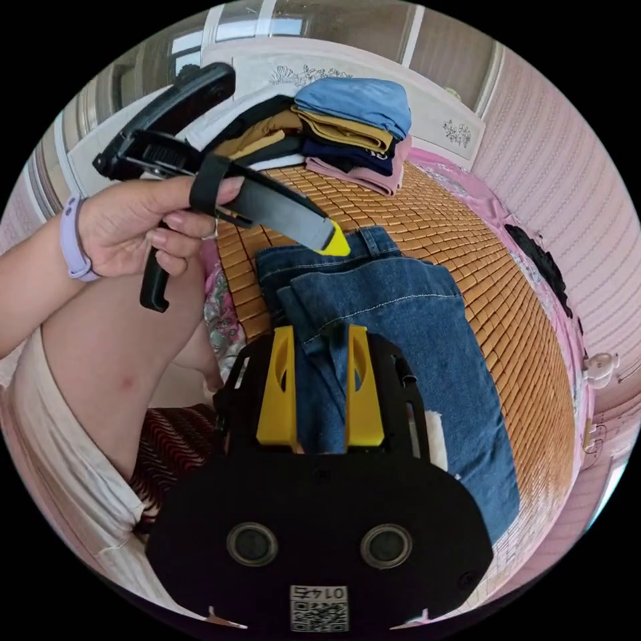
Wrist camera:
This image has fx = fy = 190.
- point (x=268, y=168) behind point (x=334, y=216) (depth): 6.6 cm
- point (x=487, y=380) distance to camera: 22.8 cm
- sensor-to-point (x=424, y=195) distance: 48.9 cm
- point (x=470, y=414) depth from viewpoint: 20.3 cm
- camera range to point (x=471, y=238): 43.2 cm
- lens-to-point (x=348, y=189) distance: 41.5 cm
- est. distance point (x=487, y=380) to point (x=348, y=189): 52.5 cm
